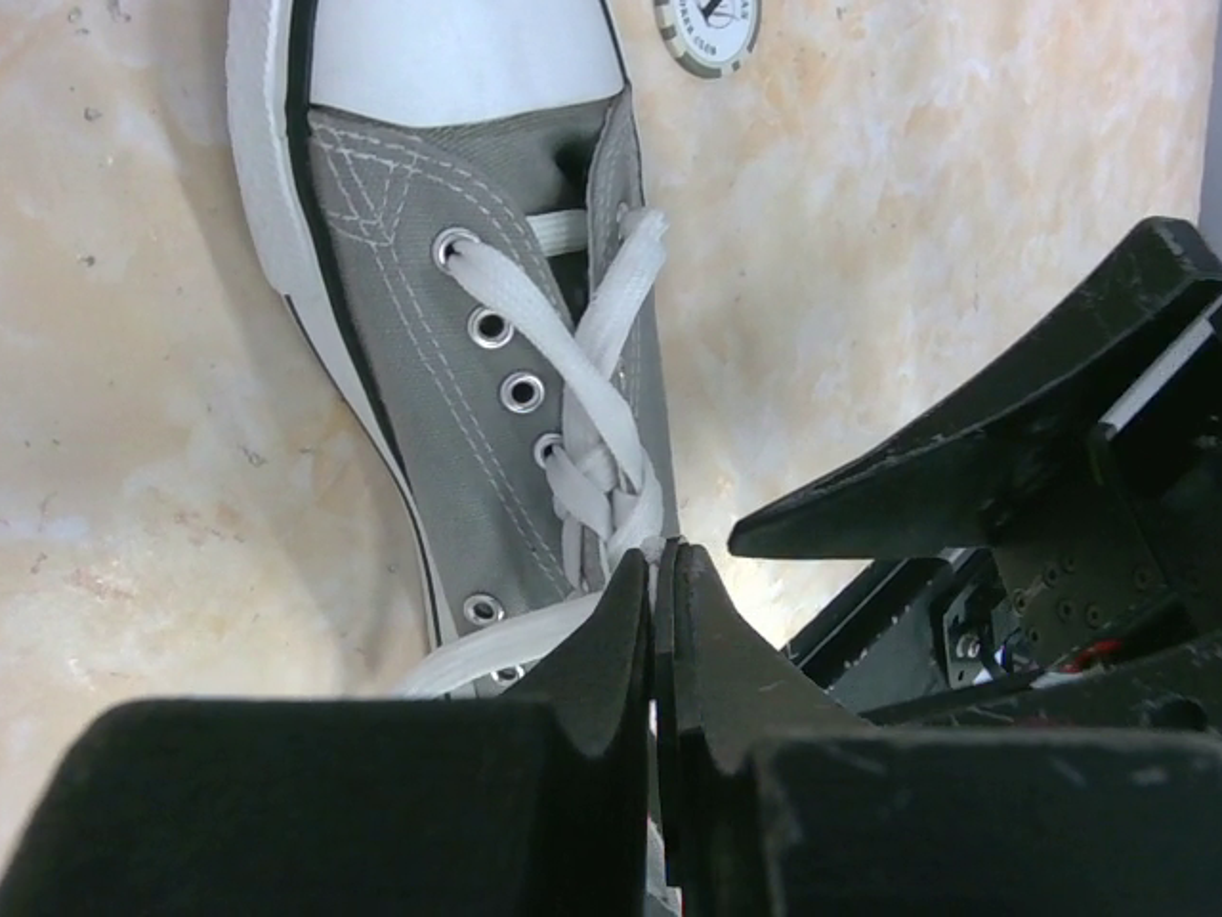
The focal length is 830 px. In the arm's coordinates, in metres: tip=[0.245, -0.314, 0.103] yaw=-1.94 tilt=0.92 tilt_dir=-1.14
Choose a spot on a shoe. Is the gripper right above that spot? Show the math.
Shoe: pixel (455, 228)
Spot straight below the gripper: (566, 522)
Error right in the picture ≈ -0.016 m
Error up in the picture ≈ 0.059 m
Picture right, in the arm's axes = (cos(yaw), sin(yaw)) = (cos(-1.94), sin(-1.94)) = (-0.361, -0.933)
Picture up, in the arm's axes = (-sin(yaw), cos(yaw)) = (0.933, -0.361)
Move = error right × picture right + error up × picture up = -0.016 × (-0.361, -0.933) + 0.059 × (0.933, -0.361) = (0.061, -0.006) m
Target = tip + move = (0.245, -0.314) + (0.061, -0.006) = (0.306, -0.320) m
Length of the move = √(0.061² + (-0.006)²) = 0.061 m
Lined up (within 0.02 m)? 0.061 ≥ 0.02, so no
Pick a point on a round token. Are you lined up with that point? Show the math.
Round token: pixel (697, 42)
Spot straight below the gripper: (566, 522)
Error right in the picture ≈ 0.084 m
Error up in the picture ≈ 0.111 m
Picture right, in the arm's axes = (cos(yaw), sin(yaw)) = (cos(-1.94), sin(-1.94)) = (-0.361, -0.933)
Picture up, in the arm's axes = (-sin(yaw), cos(yaw)) = (0.933, -0.361)
Move = error right × picture right + error up × picture up = 0.084 × (-0.361, -0.933) + 0.111 × (0.933, -0.361) = (0.073, -0.118) m
Target = tip + move = (0.245, -0.314) + (0.073, -0.118) = (0.318, -0.432) m
Length of the move = √(0.073² + (-0.118)²) = 0.139 m
Lined up (within 0.02 m)? 0.139 ≥ 0.02, so no
